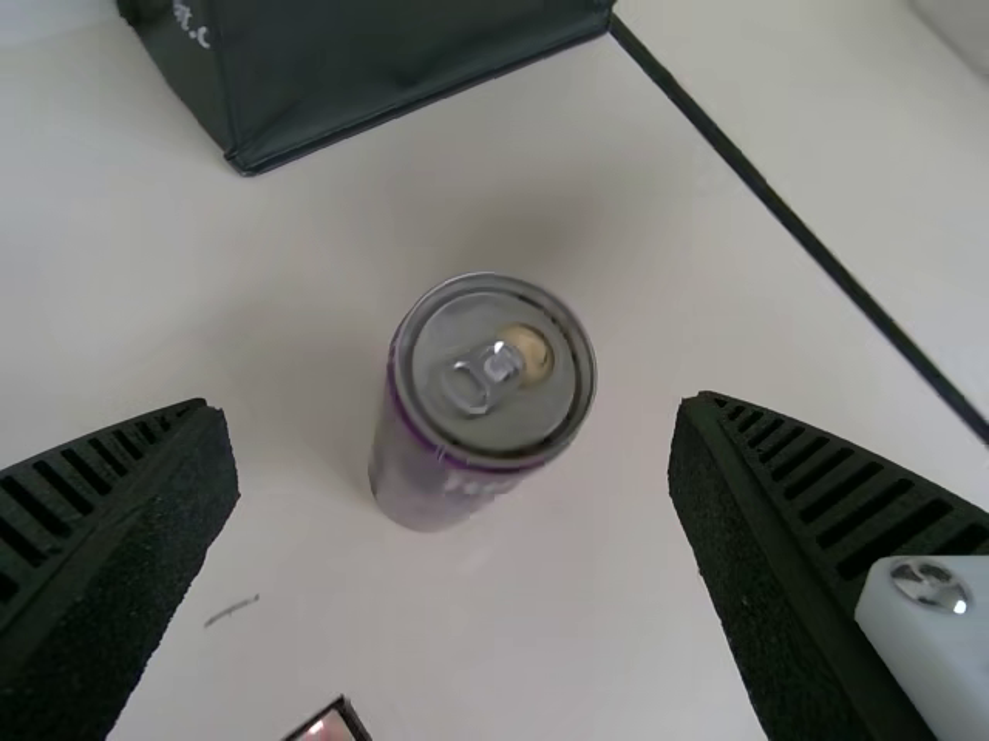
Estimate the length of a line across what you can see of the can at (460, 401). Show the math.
Actual size ≈ 5.7 cm
Edges: (385, 389), (582, 423)
Size in pixels = √((582 − 385)² + (423 − 389)²) = 200 px
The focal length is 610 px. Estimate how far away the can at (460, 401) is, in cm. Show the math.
Depth = focal length × actual size / size in pixels = 610 × 5.7 / 200 = 17.4 cm
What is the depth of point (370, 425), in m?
0.293
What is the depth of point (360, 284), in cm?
31.6
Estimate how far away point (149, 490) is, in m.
0.089
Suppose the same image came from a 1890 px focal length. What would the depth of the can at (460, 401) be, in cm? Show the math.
Depth = focal length × actual size / size in pixels = 1890 × 5.7 / 200 = 53.9 cm
